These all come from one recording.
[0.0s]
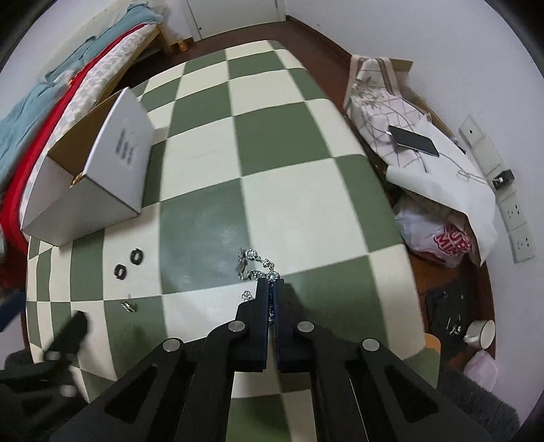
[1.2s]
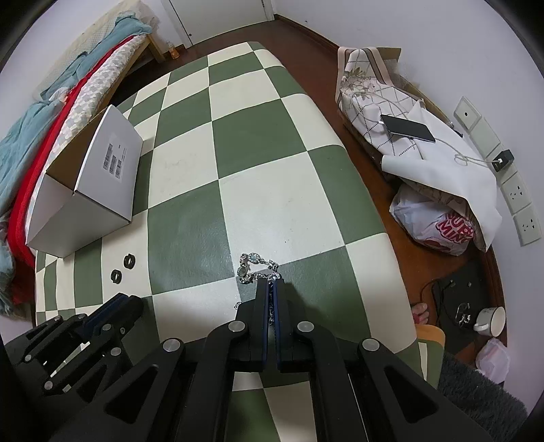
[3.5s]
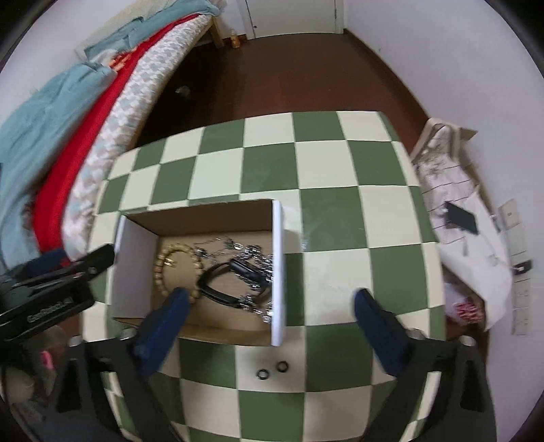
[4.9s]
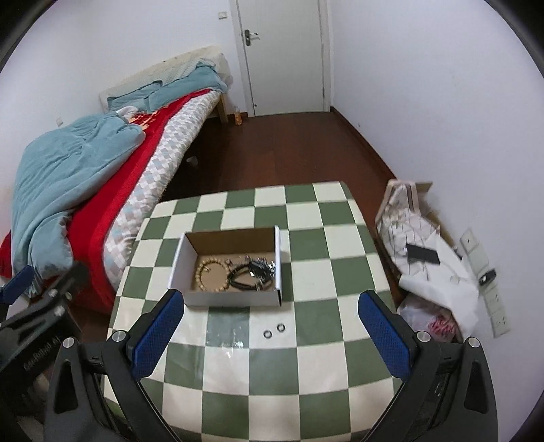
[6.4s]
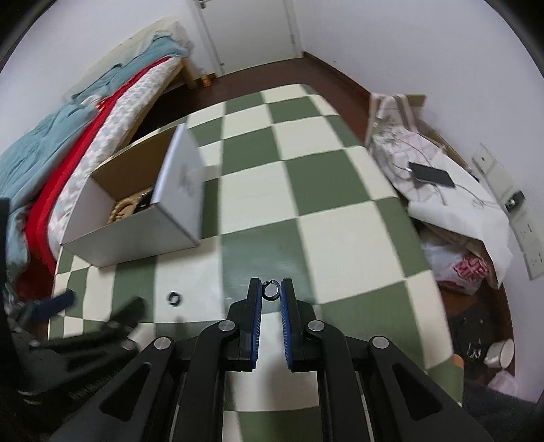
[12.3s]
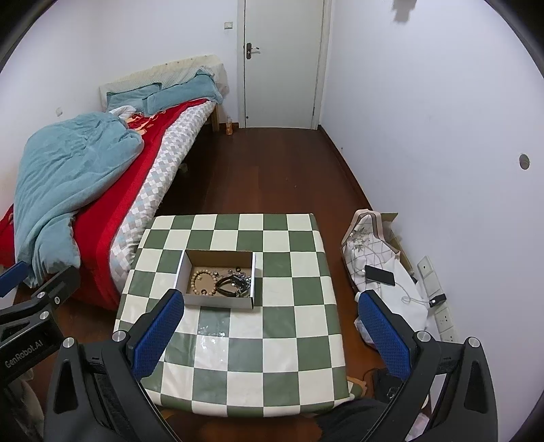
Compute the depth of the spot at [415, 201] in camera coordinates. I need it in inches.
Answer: 31.8 in
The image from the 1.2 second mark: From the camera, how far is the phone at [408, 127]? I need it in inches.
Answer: 15.9 in
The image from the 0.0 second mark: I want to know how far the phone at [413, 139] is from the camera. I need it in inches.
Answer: 16.4 in
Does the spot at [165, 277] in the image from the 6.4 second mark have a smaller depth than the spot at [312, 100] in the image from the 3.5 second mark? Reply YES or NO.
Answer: YES
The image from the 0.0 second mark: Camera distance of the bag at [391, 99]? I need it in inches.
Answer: 18.9 in
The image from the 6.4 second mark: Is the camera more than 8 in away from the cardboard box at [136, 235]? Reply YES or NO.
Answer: NO
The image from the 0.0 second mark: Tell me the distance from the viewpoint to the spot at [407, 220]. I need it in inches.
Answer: 18.7 in
